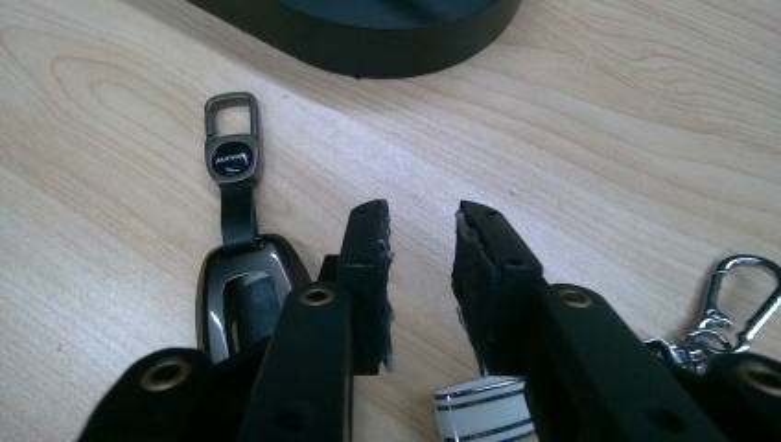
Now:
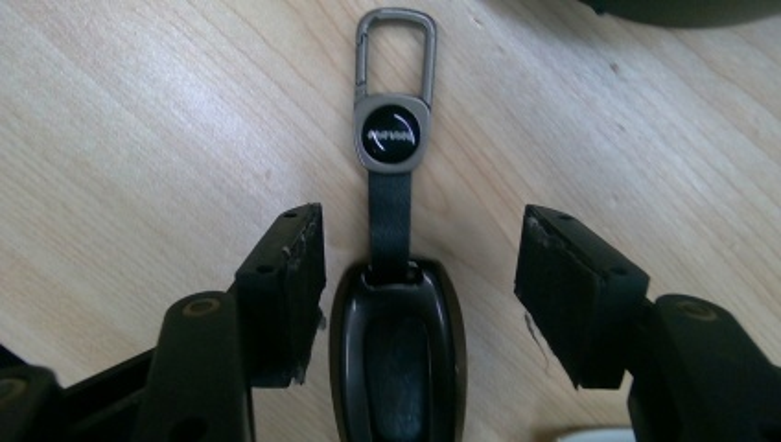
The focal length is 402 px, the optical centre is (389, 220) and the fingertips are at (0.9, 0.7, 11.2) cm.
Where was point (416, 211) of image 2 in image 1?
[263, 214]
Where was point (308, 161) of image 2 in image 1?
[179, 198]
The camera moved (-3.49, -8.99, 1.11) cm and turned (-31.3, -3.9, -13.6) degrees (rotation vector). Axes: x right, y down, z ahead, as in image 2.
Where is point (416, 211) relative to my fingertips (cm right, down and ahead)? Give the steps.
Same point in image 1: (263, 214)
Lens distortion: small
Corrected for the turn = (263, 214) rotated by (31.3, 3.9, 13.6) degrees = (306, -63)
Parallax in y = -63 − 211 = -274 px
Pixels from centre = -63 − 220 = -283 px
Depth = (focal length × move down − pixels from centre × move ahead) / parallax = (402 × (-8.99) − (-283) × 1.11) / (-274) = (-3613.98 − (-314.13)) / (-274) = -3299.85 / (-274) = 12.0 cm
Right of the camera = (x − centre x) × depth / focal length = (416 − 389) × 12.0 / 402 = 0.8 cm
Down from the camera = (y − centre y) × depth / focal length = (211 − 220) × 12.0 / 402 = -0.3 cm
From the fingertips = (right, down, depth) − fingertips = (0.8, -0.3, 12.0) − (0.9, 0.7, 11.2) = (-0.1, -1.0, 0.8) cm
Between the fingers? maybe
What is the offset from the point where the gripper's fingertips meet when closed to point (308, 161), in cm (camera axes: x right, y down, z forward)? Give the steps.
Same point in image 1: (179, 198)
Lens distortion: small
Corrected for the turn = (179, 198) rotated by (31.3, 3.9, 13.6) degrees = (209, -110)
Parallax in y = -110 − 161 = -271 px
Pixels from centre = -110 − 220 = -330 px
Depth = (focal length × move down − pixels from centre × move ahead) / parallax = (402 × (-8.99) − (-330) × 1.11) / (-271) = (-3613.98 − (-366.3)) / (-271) = -3247.68 / (-271) = 12.0 cm
Right of the camera = (x − centre x) × depth / focal length = (308 − 389) × 12.0 / 402 = -2.4 cm
Down from the camera = (y − centre y) × depth / focal length = (161 − 220) × 12.0 / 402 = -1.8 cm
From the fingertips = (right, down, depth) − fingertips = (-2.4, -1.8, 12.0) − (0.9, 0.7, 11.2) = (-3.3, -2.5, 0.8) cm
Between the fingers? no
